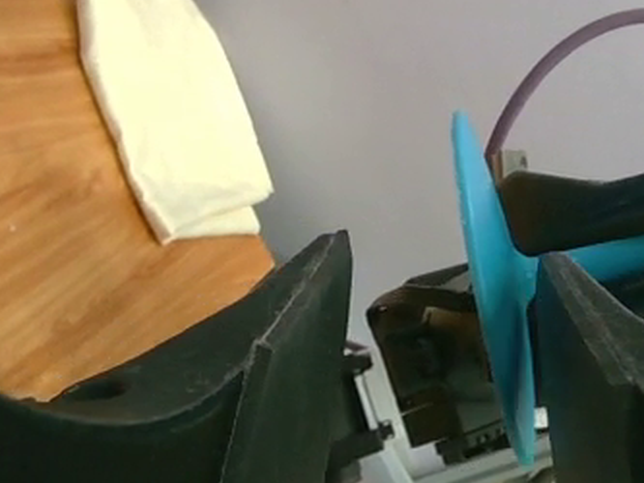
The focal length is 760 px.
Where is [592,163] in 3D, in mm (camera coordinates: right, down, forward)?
(275, -79, 738)

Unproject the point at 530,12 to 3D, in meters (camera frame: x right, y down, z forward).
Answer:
(0.205, -0.226, 0.710)

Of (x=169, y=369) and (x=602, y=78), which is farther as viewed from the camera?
(x=602, y=78)

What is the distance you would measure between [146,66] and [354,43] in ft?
0.699

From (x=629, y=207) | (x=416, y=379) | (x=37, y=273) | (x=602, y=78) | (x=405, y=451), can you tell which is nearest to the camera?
(x=629, y=207)

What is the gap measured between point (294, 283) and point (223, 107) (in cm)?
67.0

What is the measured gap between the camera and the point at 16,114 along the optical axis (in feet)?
1.838

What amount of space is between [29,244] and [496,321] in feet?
1.493

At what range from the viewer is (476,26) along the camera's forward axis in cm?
73.1

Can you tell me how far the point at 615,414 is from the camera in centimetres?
6.9

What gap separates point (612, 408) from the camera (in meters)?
0.072

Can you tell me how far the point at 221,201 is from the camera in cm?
72.0

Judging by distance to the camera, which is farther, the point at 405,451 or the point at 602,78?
the point at 405,451

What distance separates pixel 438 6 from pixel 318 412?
0.703 meters

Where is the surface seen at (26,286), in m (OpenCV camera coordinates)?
(-0.183, 0.027, 0.514)

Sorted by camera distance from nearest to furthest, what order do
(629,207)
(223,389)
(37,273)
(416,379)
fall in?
(223,389) < (629,207) < (416,379) < (37,273)

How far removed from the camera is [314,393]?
0.089 metres

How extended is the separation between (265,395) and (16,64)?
56.4cm

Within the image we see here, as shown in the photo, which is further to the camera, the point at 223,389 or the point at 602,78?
the point at 602,78

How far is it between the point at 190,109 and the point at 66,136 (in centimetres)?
15.0

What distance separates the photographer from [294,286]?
4.64 inches

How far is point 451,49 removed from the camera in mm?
746

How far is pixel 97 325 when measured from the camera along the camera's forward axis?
1.824 feet
